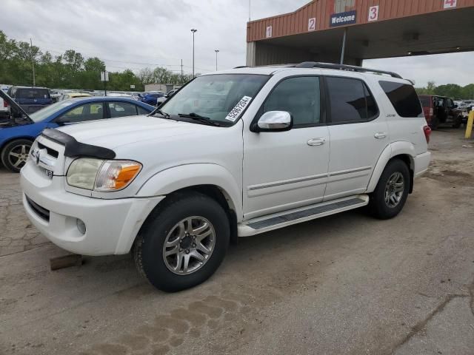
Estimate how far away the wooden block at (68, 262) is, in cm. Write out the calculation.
Endpoints: (49, 264), (82, 257)
Actual size: about 31.0 cm
Size in pixels = sqrt((82 - 49)^2 + (264 - 257)^2) = 34 px
Focal length: about 380 px
Depth = focal length * actual size / size in pixels = 380 * 31.0 / 34 = 346.5 cm
